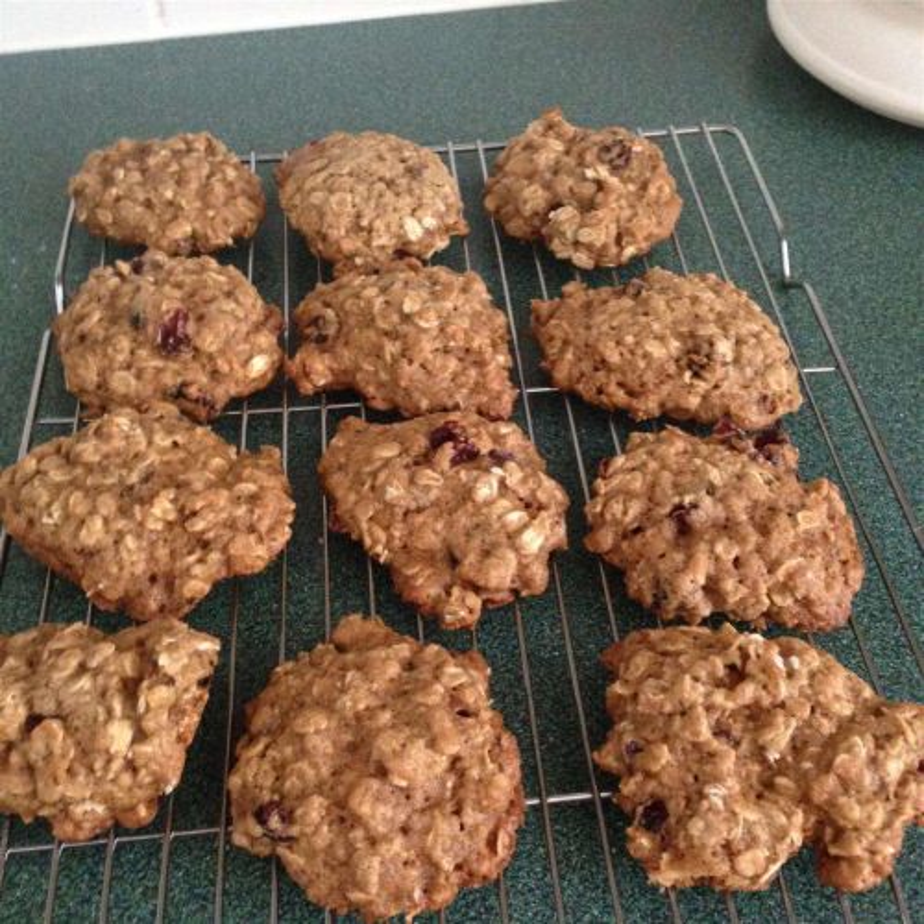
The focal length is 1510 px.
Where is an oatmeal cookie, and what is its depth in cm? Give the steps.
Pixel: (727, 529)
Endpoints: (594, 485), (860, 577)
Apparent size = sqrt((860 - 594)**2 + (577 - 485)**2) = 281 px
Actual size ~ 7.8 cm
Depth = focal length * actual size / apparent size = 1510 * 7.8 / 281 = 41.9 cm
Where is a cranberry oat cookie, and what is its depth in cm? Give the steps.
Pixel: (669, 350)
Endpoints: (533, 324), (797, 376)
Apparent size = sqrt((797 - 533)**2 + (376 - 324)**2) = 269 px
Actual size ~ 8.2 cm
Depth = focal length * actual size / apparent size = 1510 * 8.2 / 269 = 46.0 cm
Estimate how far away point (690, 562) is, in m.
0.415
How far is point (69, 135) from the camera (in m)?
0.596
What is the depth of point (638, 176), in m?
0.507
